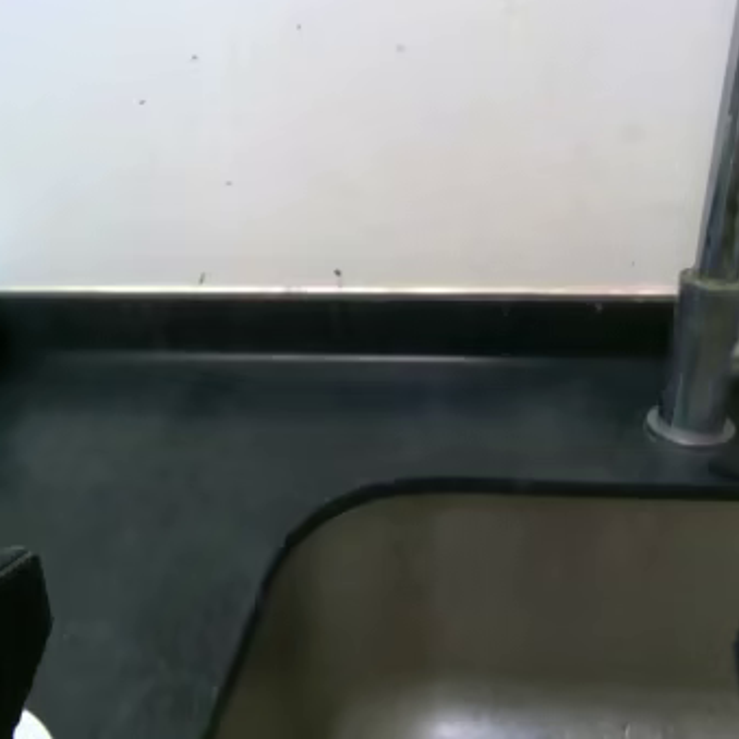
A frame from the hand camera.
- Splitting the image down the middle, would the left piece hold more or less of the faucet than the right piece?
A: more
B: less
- B
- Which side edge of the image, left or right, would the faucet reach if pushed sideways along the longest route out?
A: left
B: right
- A
